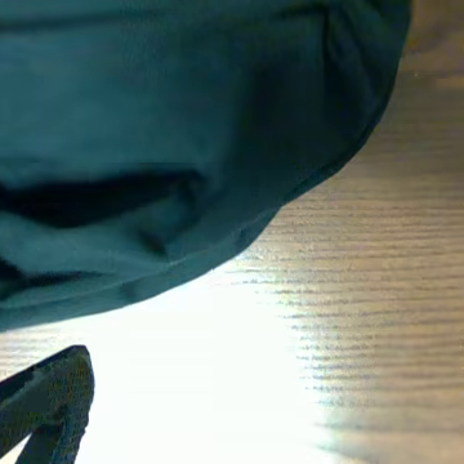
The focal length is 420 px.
up/down move to align with the dark garment near 110,129 (tool frame) (centimetres) = up: 3.5
L/R of the dark garment near 110,129 w.r.t. gripper = left
fingertip plane to the dark garment near 110,129 (centimetres) = 11.4
